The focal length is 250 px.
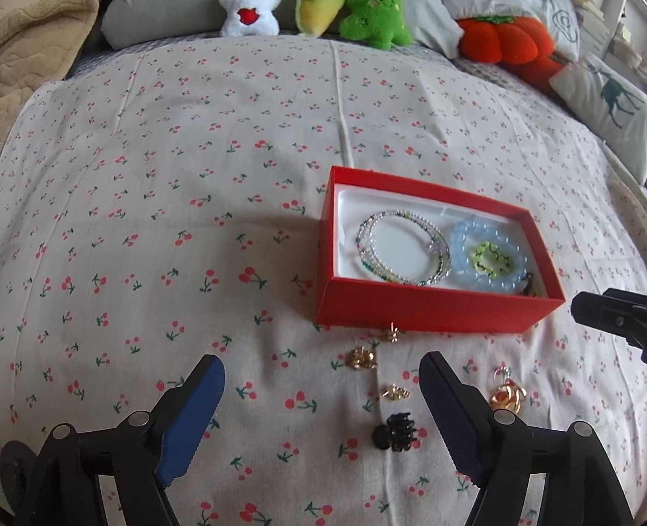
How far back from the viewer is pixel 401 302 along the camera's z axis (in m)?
0.166

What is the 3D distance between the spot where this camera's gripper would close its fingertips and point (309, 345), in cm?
5.5

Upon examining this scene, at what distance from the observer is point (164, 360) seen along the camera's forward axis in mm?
163

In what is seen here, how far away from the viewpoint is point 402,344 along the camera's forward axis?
0.633 feet

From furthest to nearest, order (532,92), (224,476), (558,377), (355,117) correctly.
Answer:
1. (532,92)
2. (355,117)
3. (558,377)
4. (224,476)

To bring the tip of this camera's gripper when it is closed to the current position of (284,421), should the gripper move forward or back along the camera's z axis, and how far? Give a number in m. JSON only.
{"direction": "forward", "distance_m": 0.027}

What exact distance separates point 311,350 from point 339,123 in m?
0.262

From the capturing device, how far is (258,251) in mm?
213

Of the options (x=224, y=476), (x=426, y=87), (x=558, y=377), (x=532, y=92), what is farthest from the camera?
(x=532, y=92)

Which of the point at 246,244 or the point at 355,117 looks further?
the point at 355,117

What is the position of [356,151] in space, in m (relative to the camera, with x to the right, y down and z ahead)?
(0.034, -0.125, 0.288)

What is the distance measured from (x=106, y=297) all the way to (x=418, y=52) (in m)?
0.772

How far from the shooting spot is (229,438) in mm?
146

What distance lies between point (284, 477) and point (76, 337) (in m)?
0.174

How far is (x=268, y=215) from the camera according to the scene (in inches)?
9.15

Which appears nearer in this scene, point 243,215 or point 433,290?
point 433,290

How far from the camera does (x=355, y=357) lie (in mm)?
183

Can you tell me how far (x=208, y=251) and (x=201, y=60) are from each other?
331mm

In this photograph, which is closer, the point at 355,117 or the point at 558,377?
the point at 558,377

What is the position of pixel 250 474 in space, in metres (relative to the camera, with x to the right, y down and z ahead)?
(-0.042, 0.116, 0.137)

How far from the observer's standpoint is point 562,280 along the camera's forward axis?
24.3 centimetres

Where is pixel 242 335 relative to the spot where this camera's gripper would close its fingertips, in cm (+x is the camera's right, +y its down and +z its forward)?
(-5.1, 0.5, 4.9)

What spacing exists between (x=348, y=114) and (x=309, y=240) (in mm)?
205

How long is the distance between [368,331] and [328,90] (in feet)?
1.045

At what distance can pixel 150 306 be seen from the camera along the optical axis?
0.587ft

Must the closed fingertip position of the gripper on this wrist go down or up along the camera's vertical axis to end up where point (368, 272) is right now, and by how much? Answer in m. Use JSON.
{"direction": "up", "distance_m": 0.035}

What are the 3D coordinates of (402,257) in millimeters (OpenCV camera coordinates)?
(52, -9, 190)
